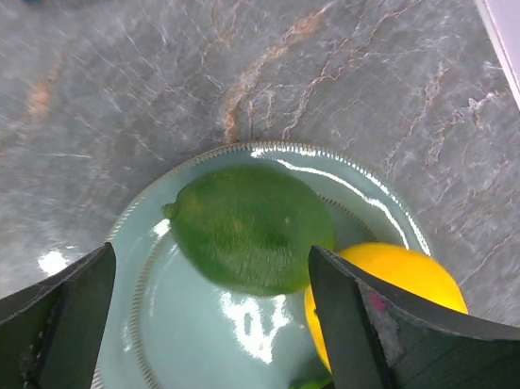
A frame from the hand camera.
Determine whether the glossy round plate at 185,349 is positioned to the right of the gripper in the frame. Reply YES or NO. NO
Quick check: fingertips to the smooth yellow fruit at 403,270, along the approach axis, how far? around 0.7 cm
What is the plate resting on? It is resting on a flat, shiny countertop or tabletop.
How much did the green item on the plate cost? The photo doesn't show a price, so I can't tell what it cost.
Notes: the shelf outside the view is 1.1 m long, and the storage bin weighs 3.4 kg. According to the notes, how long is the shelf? The notes say the shelf is 1.1 m long.
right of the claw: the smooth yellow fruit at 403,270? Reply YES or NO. YES
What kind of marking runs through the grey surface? The grey surface has thin, irregular veins in pale and rusty brown tones, like marble.
